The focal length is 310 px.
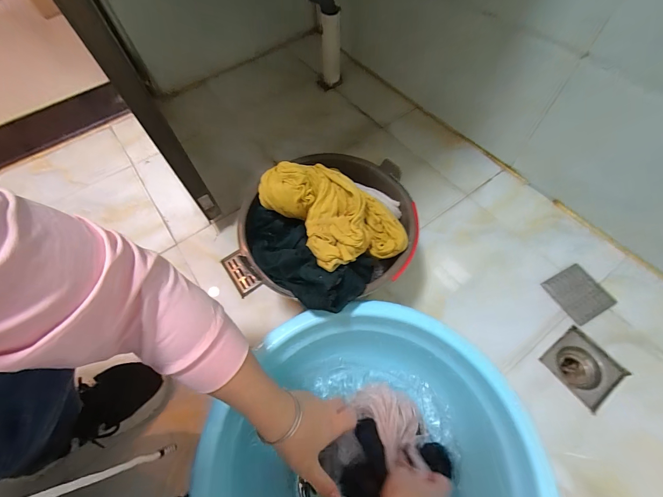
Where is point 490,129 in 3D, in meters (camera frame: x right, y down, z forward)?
(0.356, -0.267, 0.688)

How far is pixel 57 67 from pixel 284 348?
1.794 m

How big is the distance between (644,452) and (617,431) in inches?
1.40

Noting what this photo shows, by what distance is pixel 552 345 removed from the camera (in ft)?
1.756

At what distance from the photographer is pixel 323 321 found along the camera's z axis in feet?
1.415

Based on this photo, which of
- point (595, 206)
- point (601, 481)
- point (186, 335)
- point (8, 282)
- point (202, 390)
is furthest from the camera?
point (595, 206)

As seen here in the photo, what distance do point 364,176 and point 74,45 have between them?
1632 mm

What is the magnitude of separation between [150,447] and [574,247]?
0.816 m

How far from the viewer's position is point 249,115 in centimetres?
81.4

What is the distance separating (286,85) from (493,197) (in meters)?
0.620

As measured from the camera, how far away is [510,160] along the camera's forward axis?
2.252ft

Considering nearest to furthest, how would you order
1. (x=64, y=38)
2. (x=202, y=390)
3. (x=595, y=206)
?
(x=202, y=390), (x=595, y=206), (x=64, y=38)

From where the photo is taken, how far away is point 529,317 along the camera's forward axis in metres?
0.562

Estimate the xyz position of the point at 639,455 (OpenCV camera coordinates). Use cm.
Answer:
(44.7, 30.1, 45.4)

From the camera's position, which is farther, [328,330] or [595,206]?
[595,206]

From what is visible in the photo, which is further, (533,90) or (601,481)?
(533,90)

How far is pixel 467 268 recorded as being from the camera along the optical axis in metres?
0.624

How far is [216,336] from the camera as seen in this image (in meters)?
0.298

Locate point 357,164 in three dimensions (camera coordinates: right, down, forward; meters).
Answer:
(0.045, -0.148, 0.539)

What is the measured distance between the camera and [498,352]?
53.7 centimetres

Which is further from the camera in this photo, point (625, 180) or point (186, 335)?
point (625, 180)

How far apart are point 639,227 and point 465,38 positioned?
0.482 metres

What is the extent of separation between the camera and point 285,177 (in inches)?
16.30
